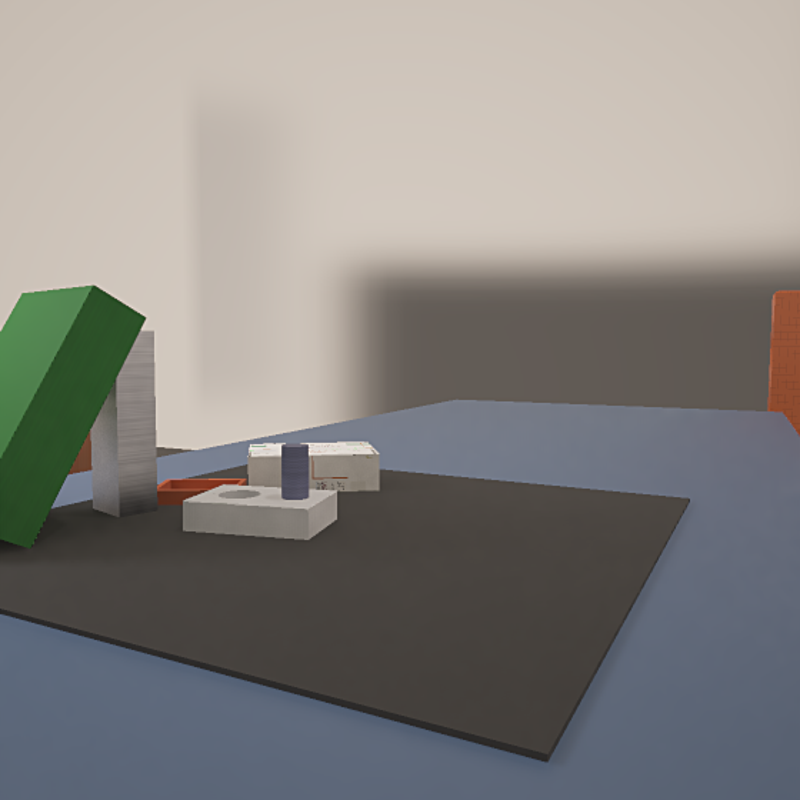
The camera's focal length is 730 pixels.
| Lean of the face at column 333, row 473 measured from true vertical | 0 deg |
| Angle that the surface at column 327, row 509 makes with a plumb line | 0 deg |
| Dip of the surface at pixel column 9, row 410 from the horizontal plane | 61 deg |
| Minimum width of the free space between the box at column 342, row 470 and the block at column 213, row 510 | 6.0cm |
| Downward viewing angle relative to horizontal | 4 deg |
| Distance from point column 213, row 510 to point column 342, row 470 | 15.8cm |
